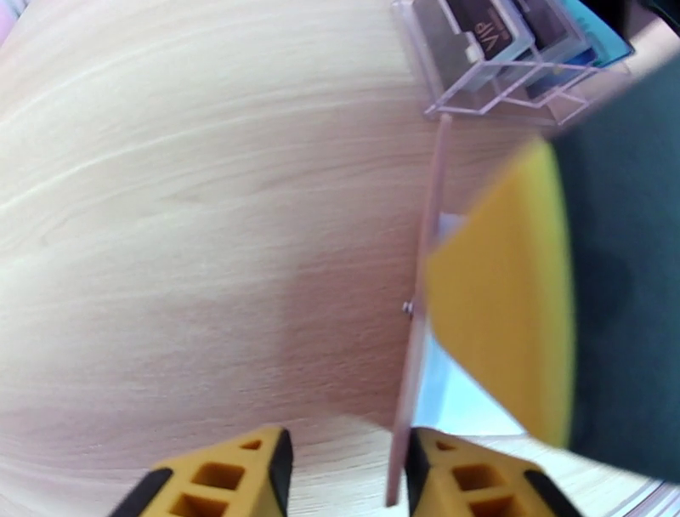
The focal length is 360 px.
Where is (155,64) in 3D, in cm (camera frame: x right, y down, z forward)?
(-12.3, -13.2, 18.0)

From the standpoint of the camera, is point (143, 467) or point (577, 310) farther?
point (143, 467)

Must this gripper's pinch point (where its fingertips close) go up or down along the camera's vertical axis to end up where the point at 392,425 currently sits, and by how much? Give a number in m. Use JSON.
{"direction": "down", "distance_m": 0.022}

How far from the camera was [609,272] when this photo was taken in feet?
0.096

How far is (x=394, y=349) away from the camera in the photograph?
152 mm

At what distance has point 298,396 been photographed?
0.146m

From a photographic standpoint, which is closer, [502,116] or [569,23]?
[569,23]

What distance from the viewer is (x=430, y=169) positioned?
0.170 meters

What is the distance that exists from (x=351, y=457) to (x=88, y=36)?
0.364 meters

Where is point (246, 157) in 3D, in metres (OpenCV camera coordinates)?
(-0.047, -0.054, 0.167)

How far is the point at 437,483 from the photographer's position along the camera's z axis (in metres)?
0.062

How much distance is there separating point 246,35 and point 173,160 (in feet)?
0.321

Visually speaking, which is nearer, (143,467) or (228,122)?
(143,467)

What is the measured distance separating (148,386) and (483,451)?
0.145m

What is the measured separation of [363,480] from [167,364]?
0.340 ft

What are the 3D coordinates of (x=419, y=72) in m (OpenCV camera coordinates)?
(0.045, -0.113, 0.182)

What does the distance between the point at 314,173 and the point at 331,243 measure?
0.036 metres

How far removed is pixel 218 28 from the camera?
0.187 meters

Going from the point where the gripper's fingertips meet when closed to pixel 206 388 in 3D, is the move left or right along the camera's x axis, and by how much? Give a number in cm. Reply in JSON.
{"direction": "left", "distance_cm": 6.3}

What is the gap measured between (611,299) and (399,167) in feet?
0.491

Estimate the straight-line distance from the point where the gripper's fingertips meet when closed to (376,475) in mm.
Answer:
69

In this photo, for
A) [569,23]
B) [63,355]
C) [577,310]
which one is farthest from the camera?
[63,355]

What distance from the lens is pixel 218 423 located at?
142 mm

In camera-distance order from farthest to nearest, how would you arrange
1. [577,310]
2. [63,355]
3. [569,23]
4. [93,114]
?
[93,114] > [63,355] > [569,23] > [577,310]

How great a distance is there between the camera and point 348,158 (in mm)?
169

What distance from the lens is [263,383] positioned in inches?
5.78

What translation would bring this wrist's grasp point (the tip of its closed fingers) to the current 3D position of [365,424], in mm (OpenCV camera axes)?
(7, 21, 55)
